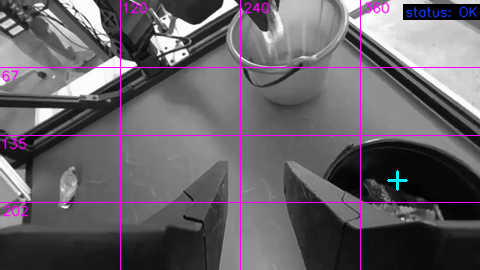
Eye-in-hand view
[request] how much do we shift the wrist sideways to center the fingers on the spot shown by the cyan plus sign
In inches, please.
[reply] 7.1 inches right
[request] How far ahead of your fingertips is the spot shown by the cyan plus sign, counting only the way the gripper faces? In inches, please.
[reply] 6.4 inches
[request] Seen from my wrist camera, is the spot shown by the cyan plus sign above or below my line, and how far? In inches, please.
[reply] 4.0 inches down
